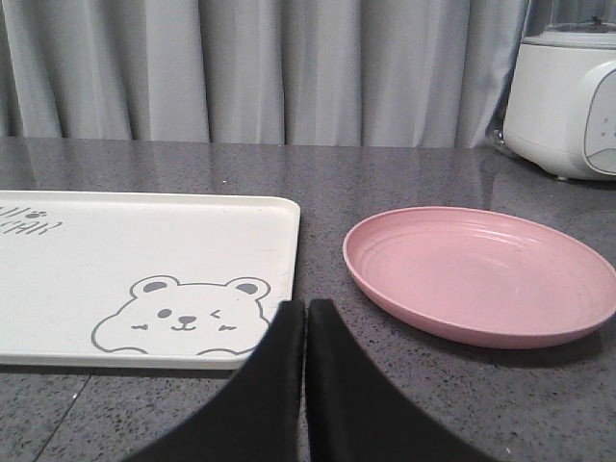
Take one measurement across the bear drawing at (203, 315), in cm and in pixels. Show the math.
Actual span ≈ 10.3 cm
Edge pixels: (114, 314), (264, 317)
Span in the image = √((264 - 114)² + (317 - 314)²) = 150 px
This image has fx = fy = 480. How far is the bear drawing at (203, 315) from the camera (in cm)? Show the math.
Distance from the camera = focal length × actual span / span in the image = 480 × 10.3 / 150 = 33.0 cm
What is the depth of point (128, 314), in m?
0.329
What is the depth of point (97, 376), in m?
0.277
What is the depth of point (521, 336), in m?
0.273
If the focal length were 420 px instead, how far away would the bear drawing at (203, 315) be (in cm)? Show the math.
Distance from the camera = focal length × actual span / span in the image = 420 × 10.3 / 150 = 28.8 cm
